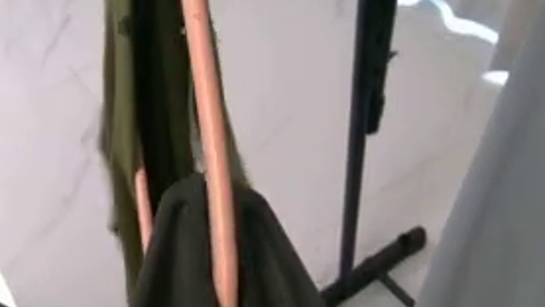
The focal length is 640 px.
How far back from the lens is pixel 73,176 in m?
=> about 1.48m
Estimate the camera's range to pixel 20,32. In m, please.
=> about 1.83m
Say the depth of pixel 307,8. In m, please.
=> about 1.81m
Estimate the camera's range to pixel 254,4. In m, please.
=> about 1.84m
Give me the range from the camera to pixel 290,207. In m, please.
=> about 1.41m
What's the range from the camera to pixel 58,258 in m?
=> about 1.33m
